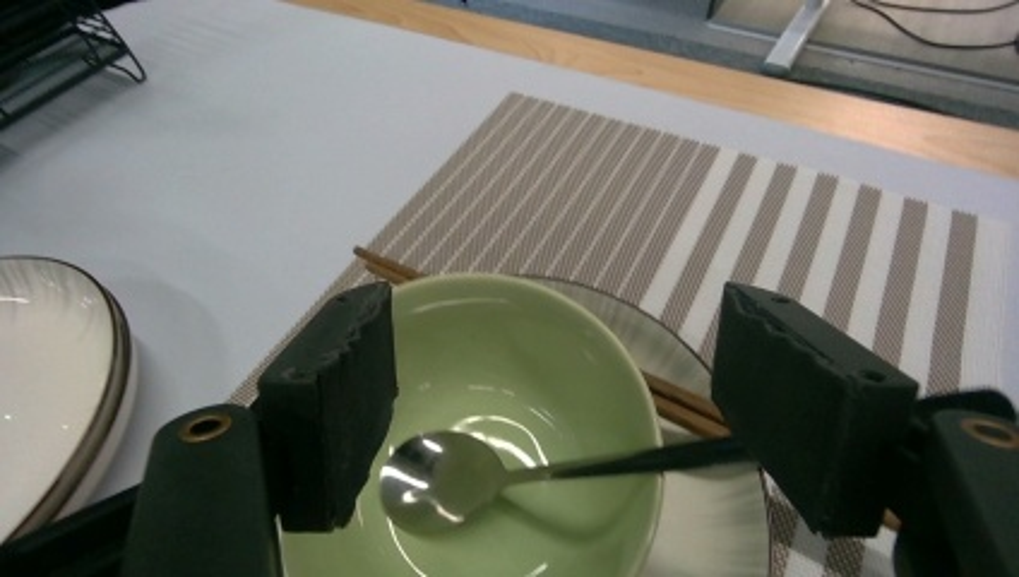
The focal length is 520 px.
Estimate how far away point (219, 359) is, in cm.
26.3
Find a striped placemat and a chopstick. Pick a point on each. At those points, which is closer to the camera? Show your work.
Striped placemat: pixel (582, 198), depth ≈ 30.8 cm
Chopstick: pixel (683, 407), depth ≈ 18.9 cm
Comparison: 18.9 < 30.8
Closer: chopstick
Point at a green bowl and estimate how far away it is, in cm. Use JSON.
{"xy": [517, 373], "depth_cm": 20.7}
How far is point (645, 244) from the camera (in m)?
0.284
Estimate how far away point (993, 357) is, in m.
0.229
